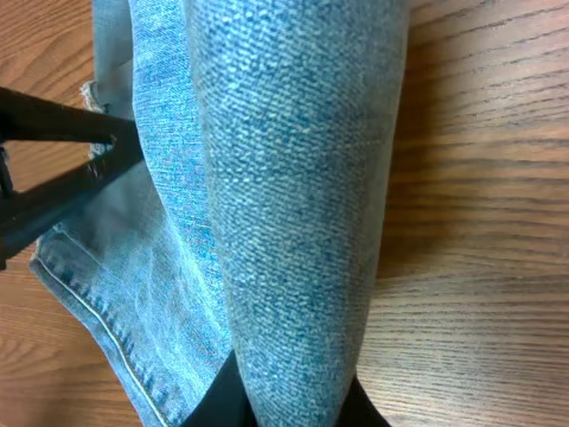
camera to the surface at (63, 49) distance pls 31.1 centimeters.
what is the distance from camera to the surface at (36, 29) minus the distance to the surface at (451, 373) 11.2 centimeters.
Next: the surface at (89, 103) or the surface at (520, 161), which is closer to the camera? The surface at (520, 161).
